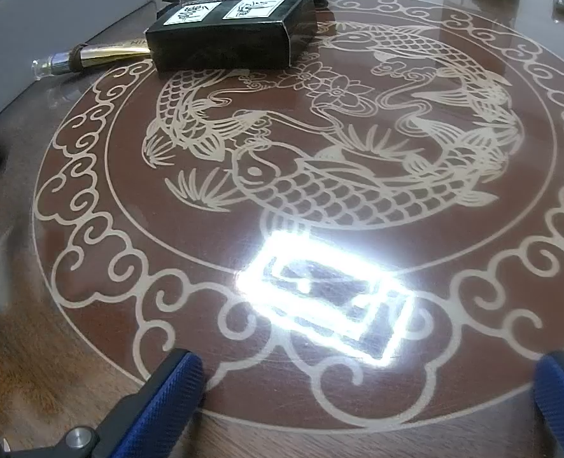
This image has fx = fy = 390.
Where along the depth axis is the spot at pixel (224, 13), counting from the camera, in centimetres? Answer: Approx. 22.1 cm.
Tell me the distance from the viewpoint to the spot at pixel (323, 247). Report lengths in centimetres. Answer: Approx. 14.2 cm.
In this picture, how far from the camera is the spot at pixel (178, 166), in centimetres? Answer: Approx. 18.5 cm.
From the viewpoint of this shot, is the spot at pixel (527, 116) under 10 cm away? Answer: No.
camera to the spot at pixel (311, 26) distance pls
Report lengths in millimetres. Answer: Approx. 240 mm.
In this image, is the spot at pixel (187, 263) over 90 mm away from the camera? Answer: Yes.
